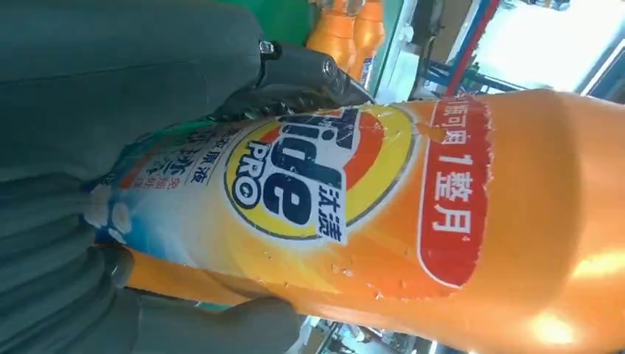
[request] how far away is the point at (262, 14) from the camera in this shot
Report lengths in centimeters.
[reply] 34.5
